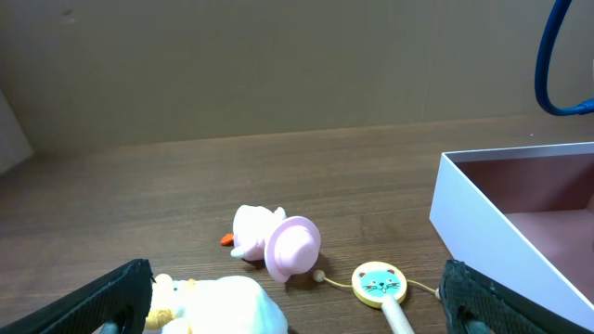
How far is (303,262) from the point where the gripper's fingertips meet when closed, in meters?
0.19

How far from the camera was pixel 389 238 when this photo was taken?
34.3 cm

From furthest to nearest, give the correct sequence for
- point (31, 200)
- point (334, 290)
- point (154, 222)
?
point (31, 200) > point (154, 222) > point (334, 290)

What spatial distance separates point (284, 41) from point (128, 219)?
1.258ft

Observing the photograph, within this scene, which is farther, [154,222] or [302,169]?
[302,169]

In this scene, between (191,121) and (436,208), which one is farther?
(191,121)

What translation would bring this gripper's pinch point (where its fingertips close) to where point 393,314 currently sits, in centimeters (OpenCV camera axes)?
(8.0, 8.8, 15.4)

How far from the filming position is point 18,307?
298mm

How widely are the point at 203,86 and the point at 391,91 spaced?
363mm

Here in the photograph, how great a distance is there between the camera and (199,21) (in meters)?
0.52

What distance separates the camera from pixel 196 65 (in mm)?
553

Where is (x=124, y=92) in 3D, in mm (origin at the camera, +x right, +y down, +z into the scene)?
(-332, -145, 573)

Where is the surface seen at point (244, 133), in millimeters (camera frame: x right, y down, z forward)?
(-111, -72, 624)

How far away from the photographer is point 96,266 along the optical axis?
1.110 feet

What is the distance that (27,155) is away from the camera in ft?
2.01

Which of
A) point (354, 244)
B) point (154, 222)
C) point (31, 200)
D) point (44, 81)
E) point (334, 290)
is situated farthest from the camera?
point (44, 81)

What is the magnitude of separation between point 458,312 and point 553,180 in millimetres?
353

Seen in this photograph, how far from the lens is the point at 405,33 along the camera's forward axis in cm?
53.6

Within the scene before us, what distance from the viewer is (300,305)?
278 mm

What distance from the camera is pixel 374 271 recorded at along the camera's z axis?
0.963 ft

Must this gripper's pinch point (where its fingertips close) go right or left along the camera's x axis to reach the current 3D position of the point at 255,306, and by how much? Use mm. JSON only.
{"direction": "left", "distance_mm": 29}

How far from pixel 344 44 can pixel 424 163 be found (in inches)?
10.03

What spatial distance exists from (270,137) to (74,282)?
39.0 centimetres

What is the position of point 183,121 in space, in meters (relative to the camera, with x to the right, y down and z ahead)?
(-0.232, -0.095, 0.606)

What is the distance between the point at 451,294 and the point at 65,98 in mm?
714

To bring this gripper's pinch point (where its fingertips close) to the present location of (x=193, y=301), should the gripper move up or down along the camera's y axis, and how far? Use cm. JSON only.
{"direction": "down", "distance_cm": 6.8}

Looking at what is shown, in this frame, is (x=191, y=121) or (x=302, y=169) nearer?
(x=302, y=169)
